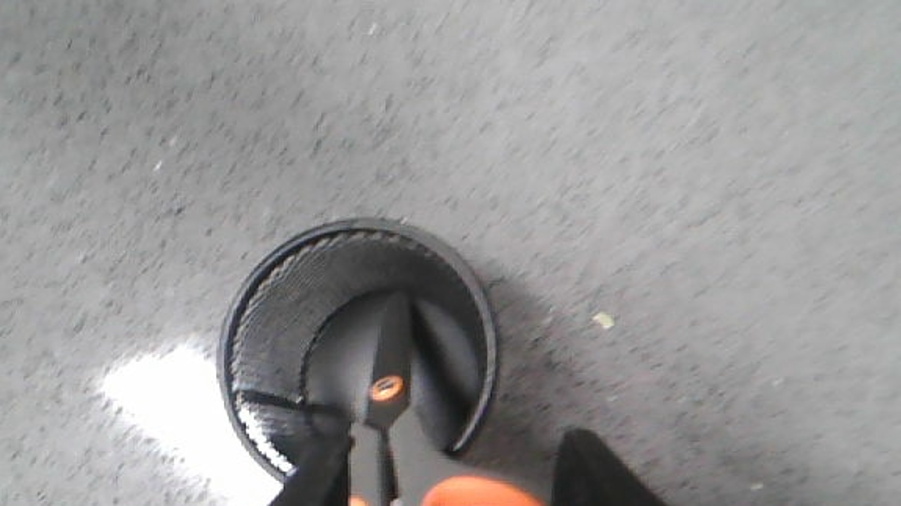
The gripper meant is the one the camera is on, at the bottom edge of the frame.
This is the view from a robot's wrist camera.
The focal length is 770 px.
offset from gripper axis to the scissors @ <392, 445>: 2cm to the left, 4cm down.
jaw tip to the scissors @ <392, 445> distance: 10cm.
